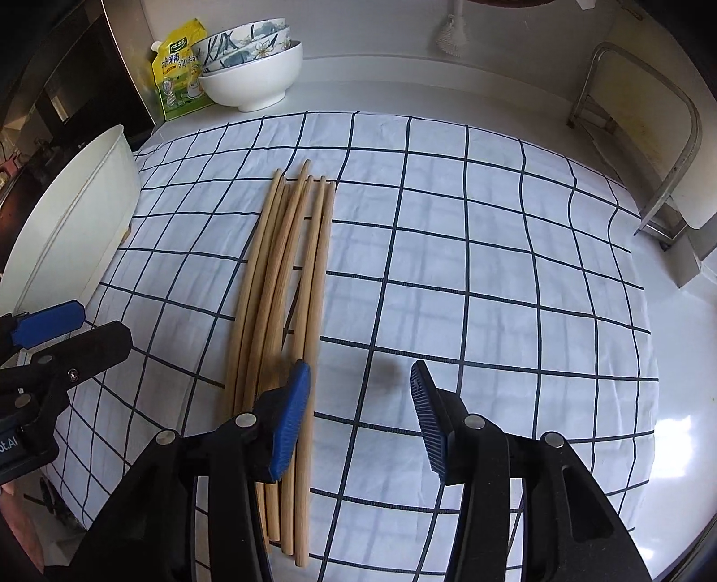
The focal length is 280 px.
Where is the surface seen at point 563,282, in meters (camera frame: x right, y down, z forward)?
(0.135, -0.015, 0.146)

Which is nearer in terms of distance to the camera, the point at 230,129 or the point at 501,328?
the point at 501,328

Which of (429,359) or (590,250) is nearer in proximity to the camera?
(429,359)

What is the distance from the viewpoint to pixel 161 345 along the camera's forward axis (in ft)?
0.469

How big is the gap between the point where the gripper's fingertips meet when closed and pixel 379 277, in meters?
0.059

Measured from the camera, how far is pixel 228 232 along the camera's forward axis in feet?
0.577

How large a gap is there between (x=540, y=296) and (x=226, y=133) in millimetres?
316

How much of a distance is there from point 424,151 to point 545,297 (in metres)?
0.141

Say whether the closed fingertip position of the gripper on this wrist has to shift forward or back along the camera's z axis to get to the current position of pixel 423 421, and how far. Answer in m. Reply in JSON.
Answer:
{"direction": "back", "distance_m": 0.034}

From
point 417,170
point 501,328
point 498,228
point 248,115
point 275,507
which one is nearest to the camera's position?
point 275,507

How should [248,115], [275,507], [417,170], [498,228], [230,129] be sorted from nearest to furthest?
[275,507]
[498,228]
[417,170]
[230,129]
[248,115]

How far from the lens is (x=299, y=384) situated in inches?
4.04

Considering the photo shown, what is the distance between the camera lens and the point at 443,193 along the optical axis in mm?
181

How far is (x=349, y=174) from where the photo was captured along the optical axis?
19.2 centimetres

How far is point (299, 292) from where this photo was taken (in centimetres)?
15.0

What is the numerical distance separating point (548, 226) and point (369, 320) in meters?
0.155

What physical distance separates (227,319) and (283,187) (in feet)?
0.350

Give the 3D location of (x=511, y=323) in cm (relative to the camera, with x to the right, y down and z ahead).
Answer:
(8.5, 1.0, 13.8)

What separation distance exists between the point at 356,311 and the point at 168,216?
194 millimetres

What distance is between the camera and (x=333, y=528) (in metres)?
0.101

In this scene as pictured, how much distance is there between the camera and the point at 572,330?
13.2 cm

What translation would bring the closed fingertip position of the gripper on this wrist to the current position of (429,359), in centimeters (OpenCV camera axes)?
(3.4, -0.9, 0.6)

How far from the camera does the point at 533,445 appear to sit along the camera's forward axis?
6.6cm

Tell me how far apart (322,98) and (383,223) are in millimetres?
238

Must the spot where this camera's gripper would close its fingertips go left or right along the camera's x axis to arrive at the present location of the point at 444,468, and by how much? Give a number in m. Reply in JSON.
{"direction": "right", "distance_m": 0.023}

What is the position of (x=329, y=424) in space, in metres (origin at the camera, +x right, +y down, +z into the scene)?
(-0.015, 0.058, 0.124)

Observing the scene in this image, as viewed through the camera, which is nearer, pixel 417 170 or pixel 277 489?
pixel 277 489
